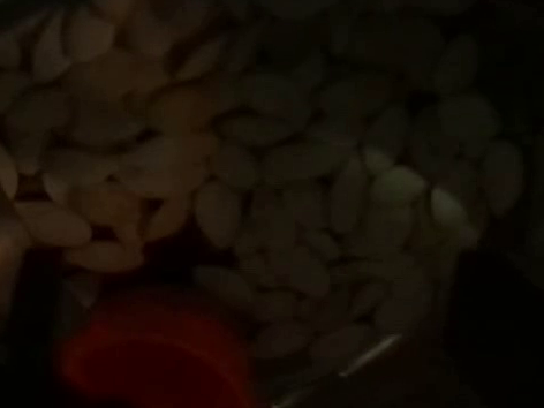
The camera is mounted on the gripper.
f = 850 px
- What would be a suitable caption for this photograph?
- A very dim close-up view shows a heap of small, pale, oval items.
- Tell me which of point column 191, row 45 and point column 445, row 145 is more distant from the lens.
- Point column 445, row 145
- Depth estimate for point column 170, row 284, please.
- 238 mm
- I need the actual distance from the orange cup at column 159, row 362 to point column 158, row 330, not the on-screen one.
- 8 mm
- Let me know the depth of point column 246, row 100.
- 203 mm
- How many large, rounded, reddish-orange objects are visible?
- One
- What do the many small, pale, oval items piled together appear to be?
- Seeds or beans
